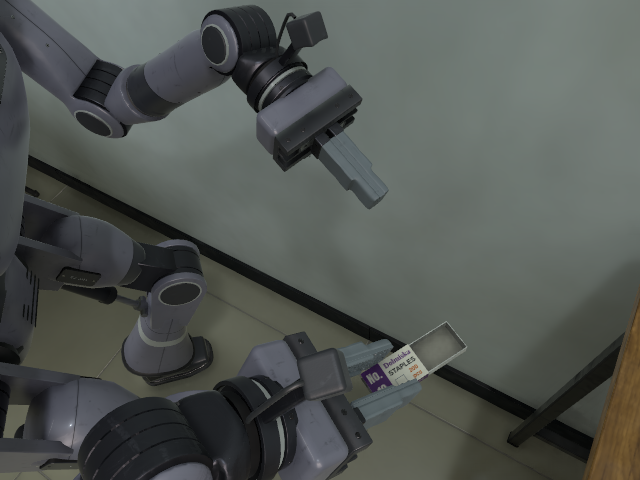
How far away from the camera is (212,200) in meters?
1.18

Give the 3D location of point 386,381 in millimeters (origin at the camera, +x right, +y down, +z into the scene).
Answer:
(57, 122, 424)

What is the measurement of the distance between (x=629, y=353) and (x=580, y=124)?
23.4 cm

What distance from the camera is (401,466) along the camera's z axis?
3.808 ft

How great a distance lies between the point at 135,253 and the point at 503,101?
675 mm

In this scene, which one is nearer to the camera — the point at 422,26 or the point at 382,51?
the point at 422,26

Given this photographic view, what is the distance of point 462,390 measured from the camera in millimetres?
1242

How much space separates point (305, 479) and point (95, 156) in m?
1.29

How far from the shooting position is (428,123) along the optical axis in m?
0.62

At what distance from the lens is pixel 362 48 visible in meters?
0.58

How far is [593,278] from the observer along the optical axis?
67.9 cm

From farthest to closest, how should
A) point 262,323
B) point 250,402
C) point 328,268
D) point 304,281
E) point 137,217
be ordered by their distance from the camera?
point 137,217 → point 262,323 → point 304,281 → point 328,268 → point 250,402

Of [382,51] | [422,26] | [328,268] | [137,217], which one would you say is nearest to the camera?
[422,26]

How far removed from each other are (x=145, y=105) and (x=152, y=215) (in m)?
0.96

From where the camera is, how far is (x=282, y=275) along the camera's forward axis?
132.6 centimetres

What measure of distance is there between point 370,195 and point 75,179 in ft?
4.84

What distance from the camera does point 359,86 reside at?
0.63 meters

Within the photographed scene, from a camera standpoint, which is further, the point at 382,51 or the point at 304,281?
the point at 304,281

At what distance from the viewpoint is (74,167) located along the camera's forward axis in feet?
5.13

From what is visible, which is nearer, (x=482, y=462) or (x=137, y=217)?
(x=482, y=462)

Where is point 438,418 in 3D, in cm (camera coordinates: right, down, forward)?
(29.3, 44.1, 121.3)

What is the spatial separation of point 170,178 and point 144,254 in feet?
1.11

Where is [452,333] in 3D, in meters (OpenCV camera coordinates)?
(0.121, 0.086, 0.450)
